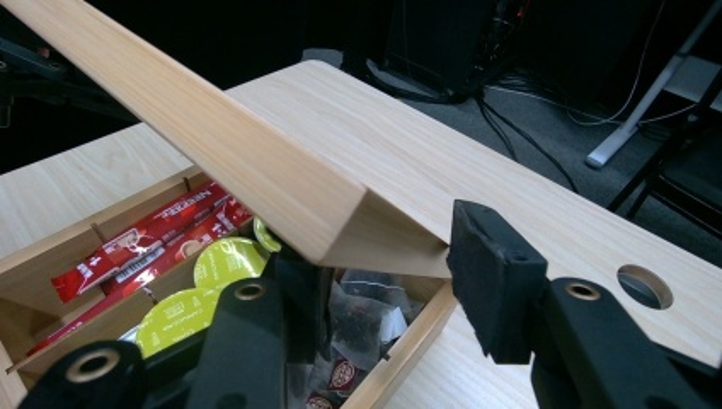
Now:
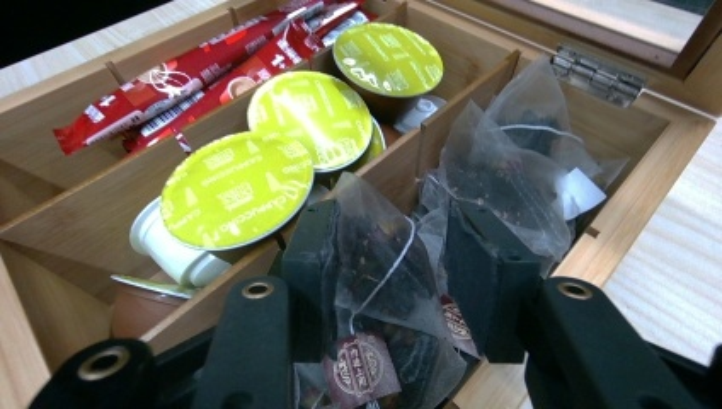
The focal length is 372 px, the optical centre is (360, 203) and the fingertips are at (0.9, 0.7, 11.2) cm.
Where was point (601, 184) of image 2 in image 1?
[407, 318]
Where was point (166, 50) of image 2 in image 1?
[135, 211]
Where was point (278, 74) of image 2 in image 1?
[216, 239]
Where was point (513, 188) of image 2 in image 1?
[355, 325]
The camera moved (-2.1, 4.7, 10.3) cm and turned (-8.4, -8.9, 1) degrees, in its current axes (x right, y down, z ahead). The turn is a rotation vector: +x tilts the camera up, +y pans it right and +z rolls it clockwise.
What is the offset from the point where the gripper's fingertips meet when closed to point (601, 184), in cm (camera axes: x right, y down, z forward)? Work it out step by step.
In image 1: (407, 318)
Lens distortion: small
Without the rotation = (407, 318) rotated by (8.4, 8.9, -1) degrees = (466, 262)
Parallax in x = 466 - 601 = -135 px
Pixels from centre = 466 - 360 = 106 px
Depth = (focal length × move right - pixels from centre × move ahead) / parallax = (372 × (-2.1) - 106 × 10.3) / (-135) = (-781.2 - 1091.8) / (-135) = -1873 / (-135) = 13.9 cm
Right of the camera = (x - centre x) × depth / focal length = (601 - 360) × 13.9 / 372 = 9.0 cm
Down from the camera = (y - centre y) × depth / focal length = (184 - 203) × 13.9 / 372 = -0.7 cm
From the fingertips = (right, down, depth) - fingertips = (9.0, -0.7, 13.9) - (0.9, 0.7, 11.2) = (8.1, -1.4, 2.7) cm
Between the fingers? no
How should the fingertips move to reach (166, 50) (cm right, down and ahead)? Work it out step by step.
In image 1: (135, 211)
Lens distortion: small
Without the rotation = (135, 211) rotated by (8.4, 8.9, -1) degrees = (206, 161)
Parallax in y = 161 - 50 = 111 px
Pixels from centre = 161 - 203 = -42 px
Depth = (focal length × move down - pixels from centre × move ahead) / parallax = (372 × 4.7 - (-42) × 10.3) / 111 = (1748.4 - (-432.6)) / 111 = 2181 / 111 = 19.6 cm
Right of the camera ≈ -10.4 cm
Down from the camera ≈ -8.2 cm
From the fingertips = (right, down, depth) - fingertips = (-10.4, -8.2, 19.6) - (0.9, 0.7, 11.2) = (-11.3, -8.9, 8.4) cm
Between the fingers? no
